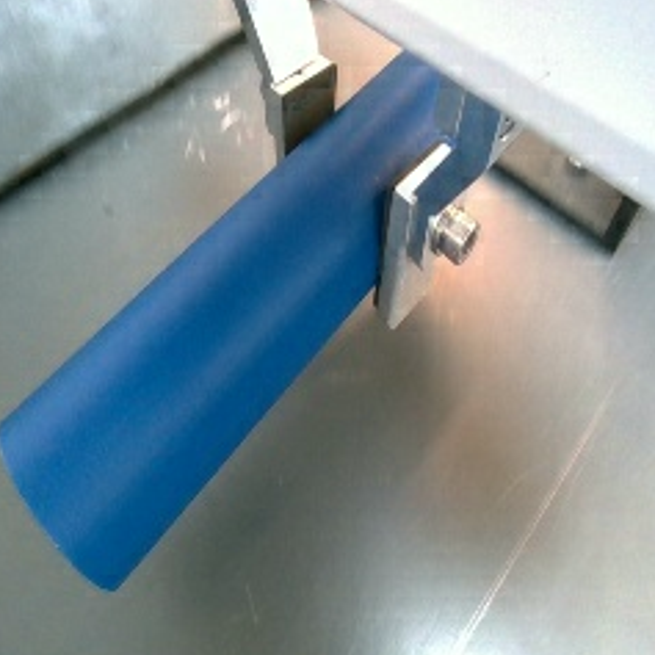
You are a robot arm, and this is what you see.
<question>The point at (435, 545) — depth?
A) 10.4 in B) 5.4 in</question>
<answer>B) 5.4 in</answer>
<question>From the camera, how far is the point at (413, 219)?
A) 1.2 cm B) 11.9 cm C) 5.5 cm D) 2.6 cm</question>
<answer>B) 11.9 cm</answer>
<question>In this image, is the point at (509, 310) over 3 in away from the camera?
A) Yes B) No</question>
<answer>A) Yes</answer>
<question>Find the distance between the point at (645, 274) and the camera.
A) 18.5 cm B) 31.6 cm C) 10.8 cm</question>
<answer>A) 18.5 cm</answer>
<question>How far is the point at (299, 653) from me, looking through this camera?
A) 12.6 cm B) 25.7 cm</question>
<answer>A) 12.6 cm</answer>
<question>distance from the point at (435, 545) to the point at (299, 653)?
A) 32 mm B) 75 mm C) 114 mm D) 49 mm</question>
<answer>D) 49 mm</answer>
